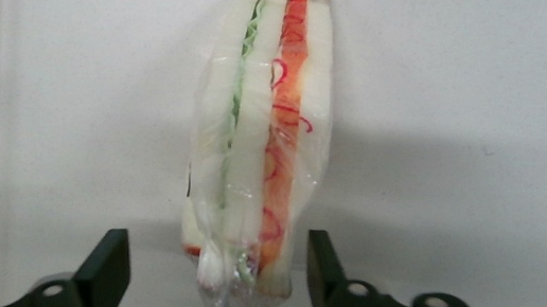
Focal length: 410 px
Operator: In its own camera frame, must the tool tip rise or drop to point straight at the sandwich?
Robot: up
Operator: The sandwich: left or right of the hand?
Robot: right
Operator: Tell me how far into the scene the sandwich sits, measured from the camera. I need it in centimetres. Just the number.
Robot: 14
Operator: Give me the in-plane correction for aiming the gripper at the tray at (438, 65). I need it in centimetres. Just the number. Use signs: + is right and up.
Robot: 11, 7
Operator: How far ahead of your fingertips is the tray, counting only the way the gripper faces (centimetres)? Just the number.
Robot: 6
